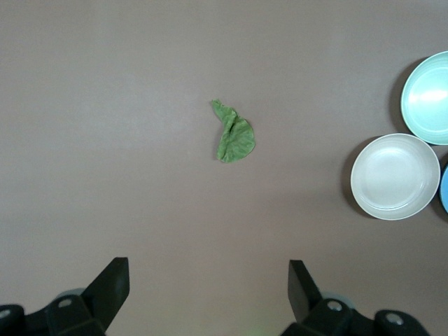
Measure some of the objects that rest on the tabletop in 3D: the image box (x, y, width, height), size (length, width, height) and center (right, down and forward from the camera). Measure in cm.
- green leaf: [212, 99, 43, 64]; [14.2, 8.8, 1.9]; [2.4, -8.5, 62.0] cm

